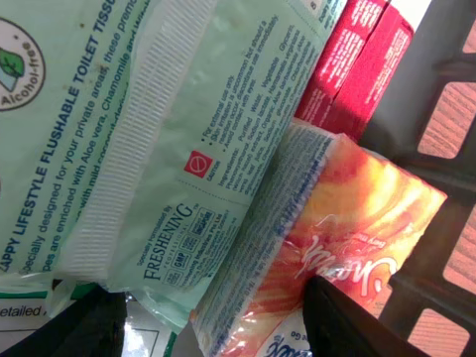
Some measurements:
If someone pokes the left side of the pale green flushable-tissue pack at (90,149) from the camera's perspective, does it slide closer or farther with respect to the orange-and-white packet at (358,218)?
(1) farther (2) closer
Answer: (2) closer
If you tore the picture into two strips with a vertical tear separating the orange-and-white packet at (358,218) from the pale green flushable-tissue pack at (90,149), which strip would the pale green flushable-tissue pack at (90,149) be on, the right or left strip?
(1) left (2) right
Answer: (1) left
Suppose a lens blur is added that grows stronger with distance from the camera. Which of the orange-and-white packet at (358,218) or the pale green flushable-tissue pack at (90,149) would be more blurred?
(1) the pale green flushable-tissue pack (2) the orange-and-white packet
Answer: (2) the orange-and-white packet
